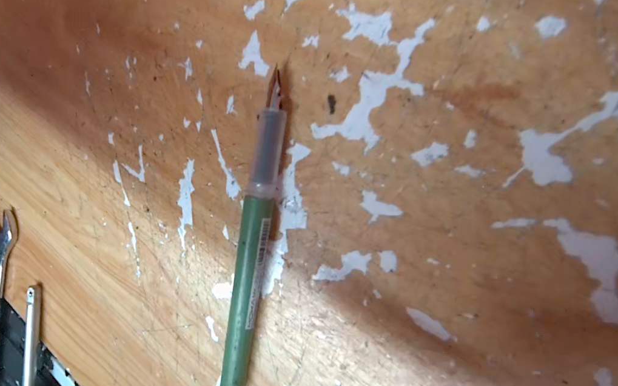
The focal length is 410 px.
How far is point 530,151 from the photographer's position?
5.57 inches

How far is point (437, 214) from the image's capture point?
0.487 feet

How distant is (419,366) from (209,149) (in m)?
0.112

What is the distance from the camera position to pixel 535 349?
0.462 feet

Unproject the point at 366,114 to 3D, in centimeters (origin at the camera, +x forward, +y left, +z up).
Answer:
(15.5, -1.8, 2.6)

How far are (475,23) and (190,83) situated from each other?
106 millimetres

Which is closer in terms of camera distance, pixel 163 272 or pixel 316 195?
pixel 316 195

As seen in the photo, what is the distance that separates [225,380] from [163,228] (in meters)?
0.070

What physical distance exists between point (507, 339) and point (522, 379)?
0.039ft

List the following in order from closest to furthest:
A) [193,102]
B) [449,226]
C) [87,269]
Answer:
[449,226]
[193,102]
[87,269]

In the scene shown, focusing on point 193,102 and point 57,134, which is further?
point 57,134

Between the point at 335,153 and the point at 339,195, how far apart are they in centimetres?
1.5

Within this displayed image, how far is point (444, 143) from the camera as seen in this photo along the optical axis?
5.83 inches

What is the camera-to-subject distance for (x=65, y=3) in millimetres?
200

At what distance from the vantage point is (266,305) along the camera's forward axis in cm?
16.7

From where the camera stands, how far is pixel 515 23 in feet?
0.468

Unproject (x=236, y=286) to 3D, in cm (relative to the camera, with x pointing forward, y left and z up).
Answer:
(16.3, 3.0, -3.6)

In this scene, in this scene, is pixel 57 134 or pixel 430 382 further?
pixel 57 134

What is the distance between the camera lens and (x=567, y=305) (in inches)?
5.46

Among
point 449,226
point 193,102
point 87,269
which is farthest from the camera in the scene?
point 87,269

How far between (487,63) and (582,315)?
0.075 meters

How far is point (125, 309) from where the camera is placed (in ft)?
0.622

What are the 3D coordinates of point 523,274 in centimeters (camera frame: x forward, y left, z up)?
(14.2, -6.2, -2.4)
